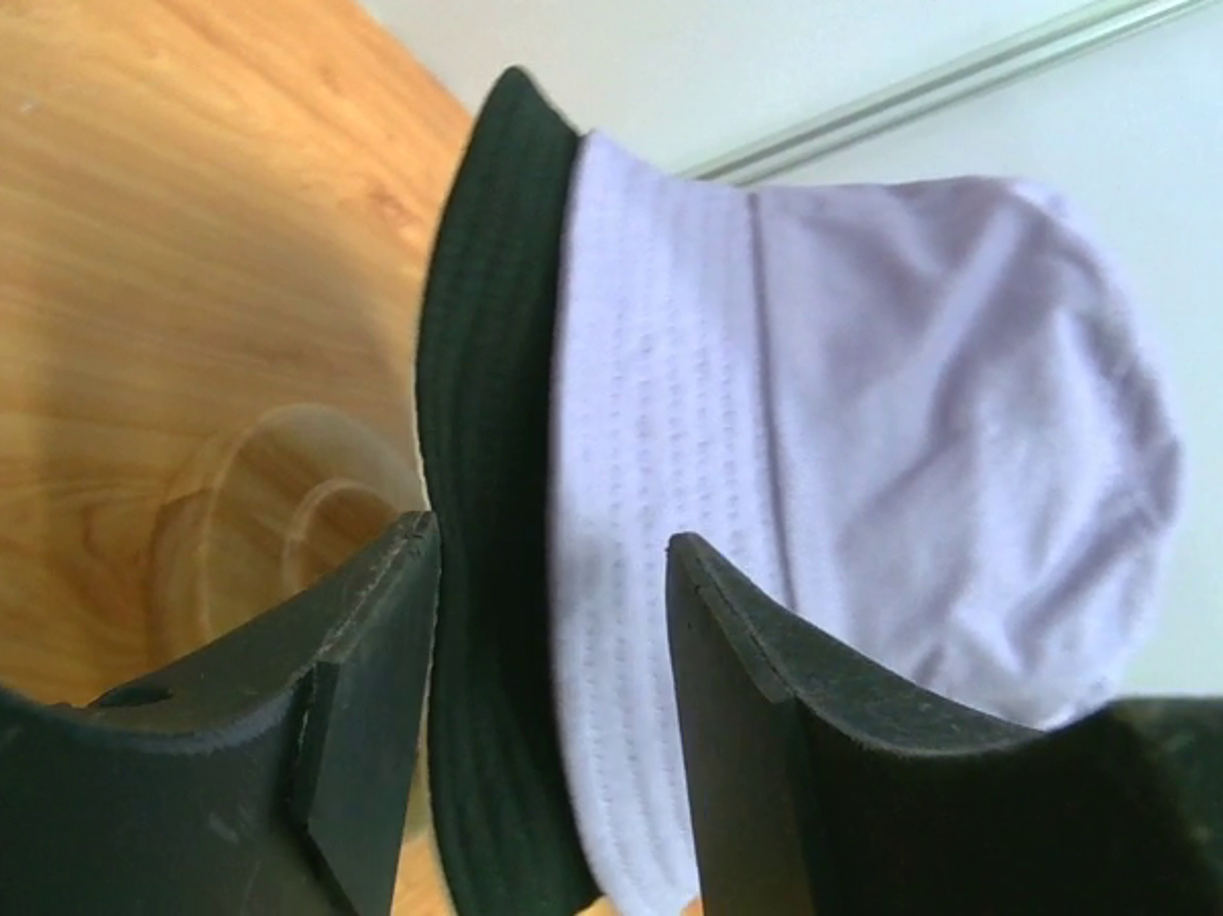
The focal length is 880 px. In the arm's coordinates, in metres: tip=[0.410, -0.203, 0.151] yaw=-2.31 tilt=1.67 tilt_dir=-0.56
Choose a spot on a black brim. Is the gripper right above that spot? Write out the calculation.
Black brim: at (513, 864)
Where the gripper would land: (472, 574)
Offset right in the picture ≈ 0.041 m
Offset up in the picture ≈ -0.030 m
Picture right, in the arm's axes = (cos(yaw), sin(yaw)) = (cos(-2.31), sin(-2.31)) = (-0.674, -0.739)
Picture up, in the arm's axes = (-sin(yaw), cos(yaw)) = (0.739, -0.674)
Move = offset right × picture right + offset up × picture up = 0.041 × (-0.674, -0.739) + (-0.030) × (0.739, -0.674) = (-0.050, -0.010) m
Target = tip + move = (0.410, -0.203) + (-0.050, -0.010) = (0.360, -0.213) m
Distance to move = √((-0.050)² + (-0.010)²) = 0.051 m
Lined up (within 0.02 m)? 0.051 ≥ 0.02, so no
